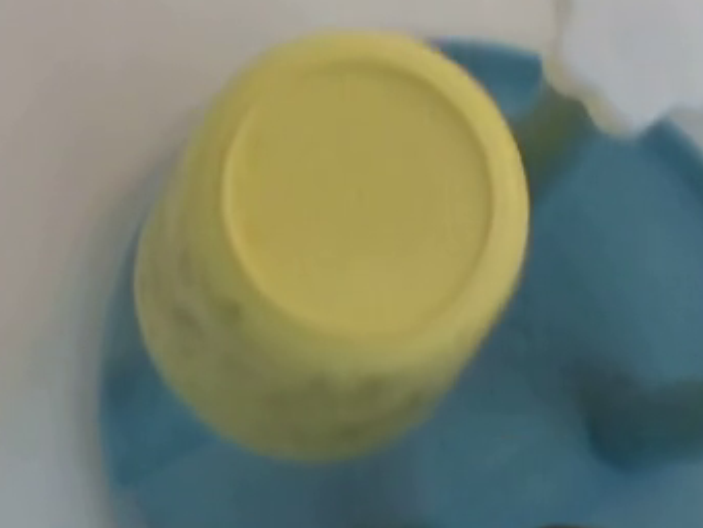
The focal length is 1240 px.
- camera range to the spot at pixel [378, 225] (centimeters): 20.5
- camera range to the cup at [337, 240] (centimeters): 20.4
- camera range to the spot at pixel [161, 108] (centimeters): 36.9
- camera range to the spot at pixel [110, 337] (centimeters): 34.9
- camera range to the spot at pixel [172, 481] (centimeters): 34.2
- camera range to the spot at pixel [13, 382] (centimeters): 34.8
